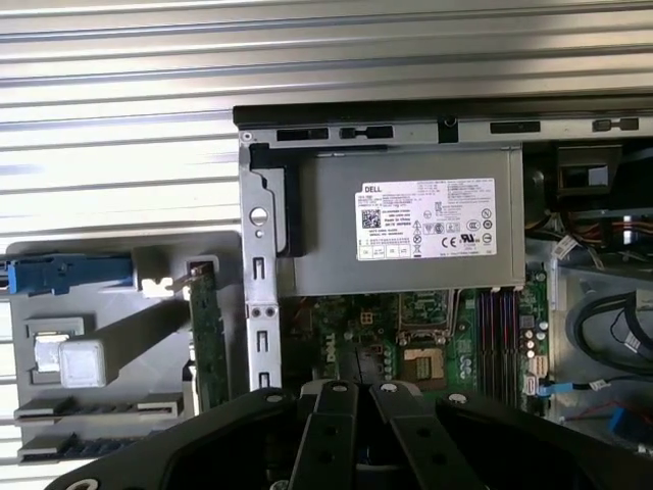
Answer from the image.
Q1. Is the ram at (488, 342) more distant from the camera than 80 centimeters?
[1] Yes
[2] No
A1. 2

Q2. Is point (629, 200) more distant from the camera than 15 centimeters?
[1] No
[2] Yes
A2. 2

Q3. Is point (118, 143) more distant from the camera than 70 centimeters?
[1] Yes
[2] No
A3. 2

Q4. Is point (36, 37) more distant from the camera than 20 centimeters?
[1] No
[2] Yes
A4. 2

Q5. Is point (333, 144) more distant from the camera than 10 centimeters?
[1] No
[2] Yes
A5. 2

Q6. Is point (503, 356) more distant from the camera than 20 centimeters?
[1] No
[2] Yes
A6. 2

